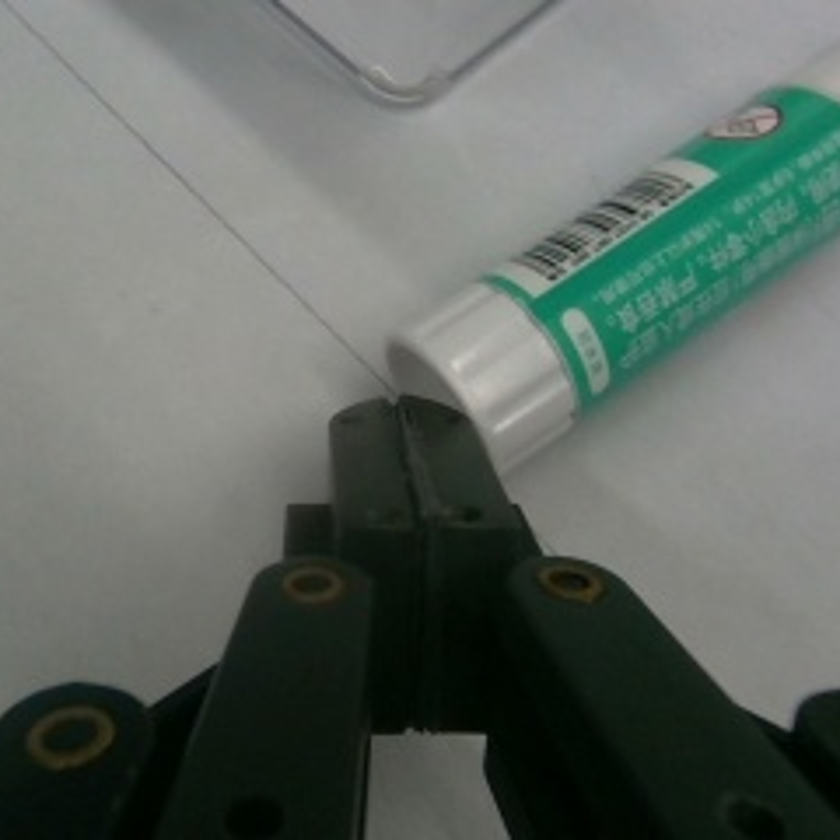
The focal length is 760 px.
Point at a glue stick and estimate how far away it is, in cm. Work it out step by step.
Position in the image: (554, 330)
Edges: (658, 164), (745, 295)
Size in pixels = sqrt((745 - 658)**2 + (295 - 164)**2) = 157 px
Actual size ~ 2.3 cm
Distance = focal length * actual size / size in pixels = 760 * 2.3 / 157 = 11.1 cm
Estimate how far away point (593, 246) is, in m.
0.109
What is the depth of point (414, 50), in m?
0.142
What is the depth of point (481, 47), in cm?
14.2
